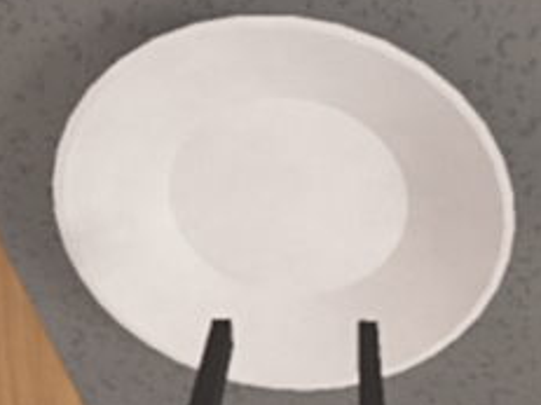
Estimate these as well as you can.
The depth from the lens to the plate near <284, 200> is two hundred forty-two millimetres.
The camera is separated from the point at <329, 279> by two hundred sixty millimetres.
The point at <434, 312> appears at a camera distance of two hundred forty-six millimetres.
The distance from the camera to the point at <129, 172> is two hundred thirty-six millimetres.
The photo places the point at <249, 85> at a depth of two hundred fifteen millimetres.
